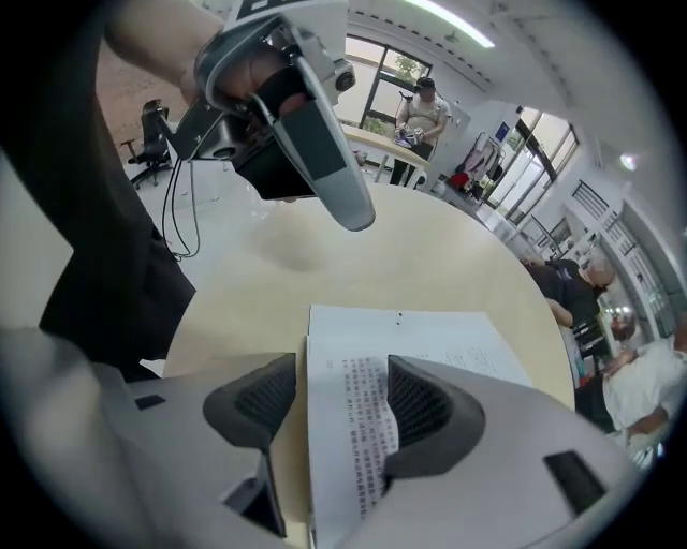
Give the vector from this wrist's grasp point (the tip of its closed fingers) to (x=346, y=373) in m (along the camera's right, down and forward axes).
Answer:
(0.012, 0.022, 0.009)

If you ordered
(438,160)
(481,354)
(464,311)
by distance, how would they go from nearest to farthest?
1. (481,354)
2. (464,311)
3. (438,160)

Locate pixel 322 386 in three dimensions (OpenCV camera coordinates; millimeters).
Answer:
(-12, 80, 106)

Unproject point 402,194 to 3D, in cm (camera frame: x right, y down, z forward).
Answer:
(16.6, -22.2, 38.8)

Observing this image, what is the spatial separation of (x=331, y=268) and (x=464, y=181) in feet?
15.01

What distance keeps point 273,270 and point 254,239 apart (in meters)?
0.06

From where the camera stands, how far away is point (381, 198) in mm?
331

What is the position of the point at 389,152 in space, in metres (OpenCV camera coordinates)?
(0.382, -0.967, 1.039)

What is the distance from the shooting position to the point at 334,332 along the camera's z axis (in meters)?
0.14

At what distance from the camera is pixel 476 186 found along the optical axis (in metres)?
3.00

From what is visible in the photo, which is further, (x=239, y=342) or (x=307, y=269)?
(x=307, y=269)

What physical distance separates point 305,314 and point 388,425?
0.11 meters

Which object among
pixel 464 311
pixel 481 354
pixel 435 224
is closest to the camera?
pixel 481 354

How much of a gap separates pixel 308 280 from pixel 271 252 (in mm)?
56

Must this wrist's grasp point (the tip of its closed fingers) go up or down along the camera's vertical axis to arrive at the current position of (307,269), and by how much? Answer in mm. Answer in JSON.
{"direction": "up", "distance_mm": 62}

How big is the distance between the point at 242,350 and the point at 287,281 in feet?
0.25

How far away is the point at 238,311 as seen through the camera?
12.6cm

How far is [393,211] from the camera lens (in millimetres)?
310

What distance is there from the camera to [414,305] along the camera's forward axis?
0.18 metres

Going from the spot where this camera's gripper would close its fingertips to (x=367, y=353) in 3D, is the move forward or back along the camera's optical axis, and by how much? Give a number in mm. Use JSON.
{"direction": "forward", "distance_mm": 24}

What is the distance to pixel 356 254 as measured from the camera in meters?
0.20

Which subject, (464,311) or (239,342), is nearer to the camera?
(239,342)

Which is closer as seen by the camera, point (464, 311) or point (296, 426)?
point (296, 426)

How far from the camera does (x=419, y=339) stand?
0.15 m

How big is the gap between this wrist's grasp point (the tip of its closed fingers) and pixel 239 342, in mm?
72

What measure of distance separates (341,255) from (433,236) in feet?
0.72

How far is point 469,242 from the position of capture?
1.125 feet
